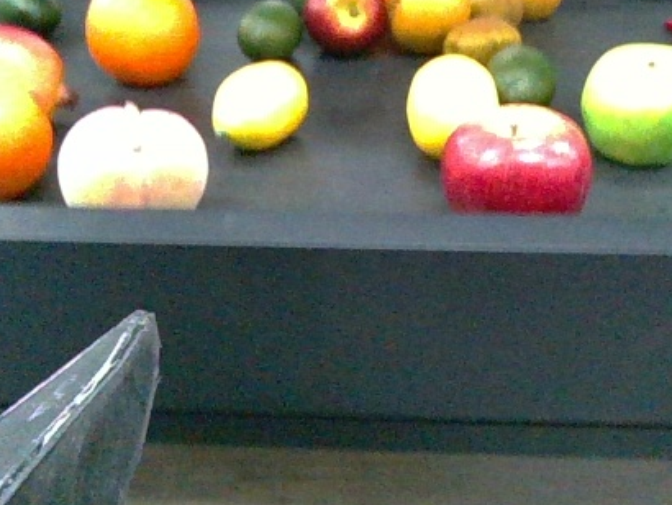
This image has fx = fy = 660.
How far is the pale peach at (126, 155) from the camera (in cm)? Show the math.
Real size ≈ 8.1 cm
Edges: (58, 155), (207, 155)
Size in the image = 207 − 58 = 149 px
Distance = focal length × real size / size in the image = 660 × 8.1 / 149 = 35.9 cm
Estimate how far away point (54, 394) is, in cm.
7.8
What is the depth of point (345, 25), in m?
0.616
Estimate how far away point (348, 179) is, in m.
0.443
